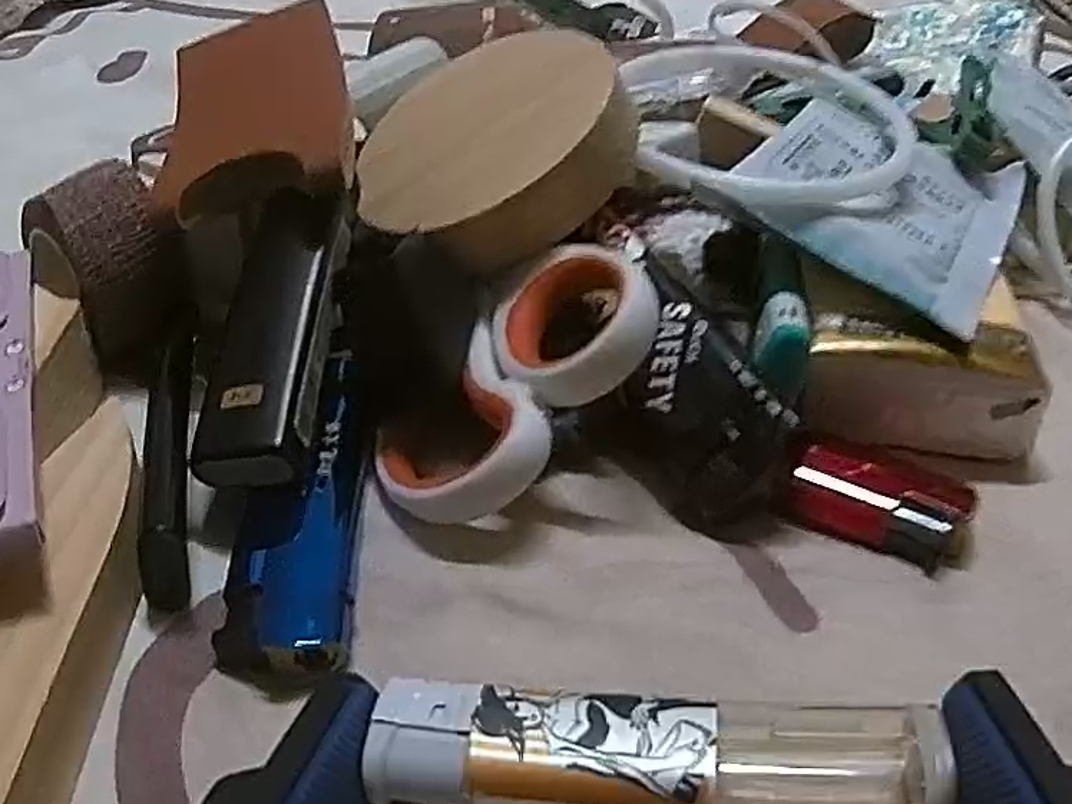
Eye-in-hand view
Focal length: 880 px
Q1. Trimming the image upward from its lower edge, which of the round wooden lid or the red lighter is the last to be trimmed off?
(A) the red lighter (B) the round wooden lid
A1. B

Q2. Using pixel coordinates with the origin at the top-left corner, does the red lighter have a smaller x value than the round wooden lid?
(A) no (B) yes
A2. A

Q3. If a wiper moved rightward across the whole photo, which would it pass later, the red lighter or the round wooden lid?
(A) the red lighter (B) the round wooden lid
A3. A

